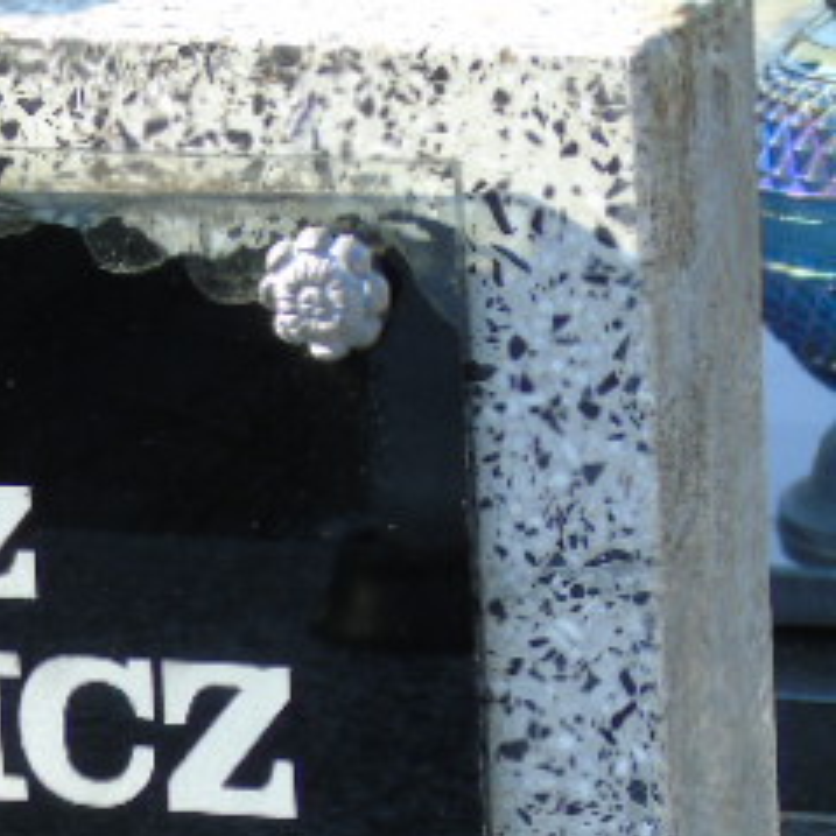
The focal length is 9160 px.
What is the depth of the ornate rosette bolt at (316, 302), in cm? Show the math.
Opposite edges: (324, 226), (324, 362)
Physical size ≈ 3.6 cm
Size in the image = 362 − 226 = 136 px
Distance = focal length × physical size / size in the image = 9160 × 3.6 / 136 = 242.5 cm
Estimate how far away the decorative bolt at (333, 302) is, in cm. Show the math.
Opposite edges: (324, 226), (324, 362)
Physical size ≈ 3.6 cm
Size in the image = 362 − 226 = 136 px
Distance = focal length × physical size / size in the image = 9160 × 3.6 / 136 = 242.5 cm
